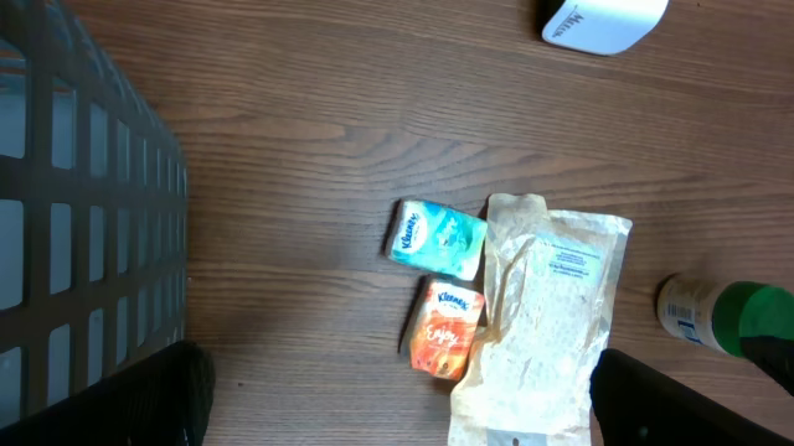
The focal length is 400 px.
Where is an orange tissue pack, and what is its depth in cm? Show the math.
Pixel: (442, 326)
Endpoints: (427, 370), (458, 287)
Apparent size = √((458 - 427)² + (370 - 287)²) = 89 px
True size ≈ 7.3 cm
Depth = focal length · true size / apparent size = 400 · 7.3 / 89 = 32.8 cm
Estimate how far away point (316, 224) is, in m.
0.337
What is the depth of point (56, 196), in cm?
11.6
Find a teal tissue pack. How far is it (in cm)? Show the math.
Pixel: (437, 237)
Endpoints: (393, 227), (481, 249)
Apparent size = √((481 - 393)² + (249 - 227)²) = 91 px
True size ≈ 7.6 cm
Depth = focal length · true size / apparent size = 400 · 7.6 / 91 = 33.4 cm
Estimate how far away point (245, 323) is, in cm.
32.6
